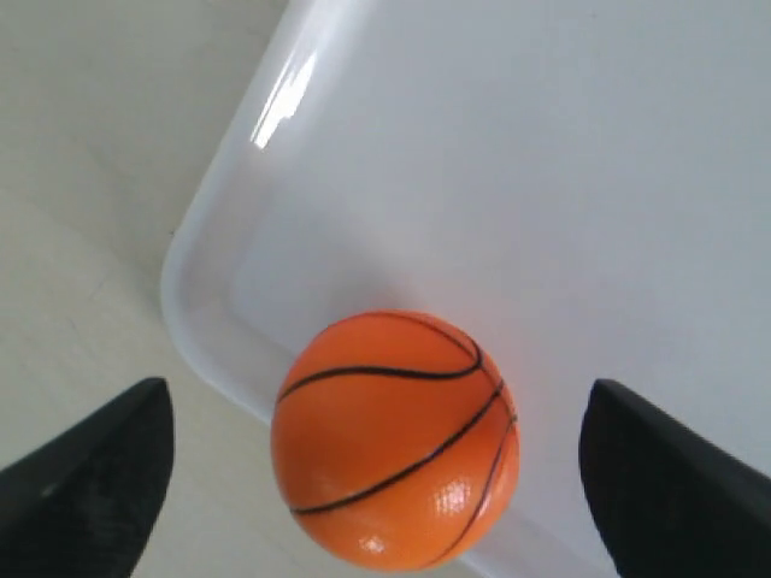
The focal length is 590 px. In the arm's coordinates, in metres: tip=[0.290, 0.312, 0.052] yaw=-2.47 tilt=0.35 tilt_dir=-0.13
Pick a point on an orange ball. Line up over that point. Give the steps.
Orange ball: at (394, 432)
Spot straight below the gripper: (381, 421)
Gap right in the image ≈ 0.004 m
Gap up in the image ≈ 0.000 m
Image right, in the arm's axes = (cos(yaw), sin(yaw)) = (cos(-2.47), sin(-2.47)) = (-0.783, -0.622)
Image up, in the arm's axes = (-sin(yaw), cos(yaw)) = (0.622, -0.783)
Move = gap right × image right + gap up × image up = 0.004 × (-0.783, -0.622) + 0.000 × (0.622, -0.783) = (-0.003, -0.002) m
Target = tip + move = (0.290, 0.312) + (-0.003, -0.002) = (0.287, 0.310) m
Length of the move = √((-0.003)² + (-0.002)²) = 0.004 m
Lined up before the move (within 0.02 m)? 0.004 < 0.02, so yes
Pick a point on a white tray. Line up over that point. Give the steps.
White tray: at (539, 174)
Spot straight below the gripper: (381, 421)
Gap right in the image ≈ 0.030 m
Gap up in the image ≈ 0.052 m
Image right, in the arm's axes = (cos(yaw), sin(yaw)) = (cos(-2.47), sin(-2.47)) = (-0.783, -0.622)
Image up, in the arm's axes = (-sin(yaw), cos(yaw)) = (0.622, -0.783)
Move = gap right × image right + gap up × image up = 0.030 × (-0.783, -0.622) + 0.052 × (0.622, -0.783) = (0.009, -0.059) m
Target = tip + move = (0.290, 0.312) + (0.009, -0.059) = (0.299, 0.253) m
Length of the move = √(0.009² + (-0.059)²) = 0.060 m
Lined up before the move (within 0.02 m)? 0.060 ≥ 0.02, so no
